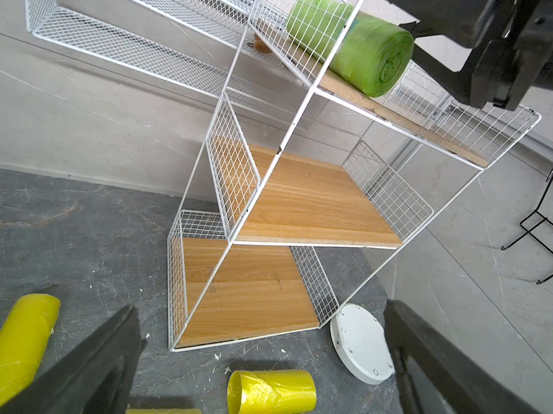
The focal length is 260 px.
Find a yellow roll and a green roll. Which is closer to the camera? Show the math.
Yellow roll: pixel (273, 392), depth ~ 35.8 cm
Green roll: pixel (372, 58), depth ~ 19.5 cm
Depths: 19.5 < 35.8
Closer to the camera: green roll
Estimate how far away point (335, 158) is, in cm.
75.6
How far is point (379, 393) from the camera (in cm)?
48.3
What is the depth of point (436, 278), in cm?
67.2
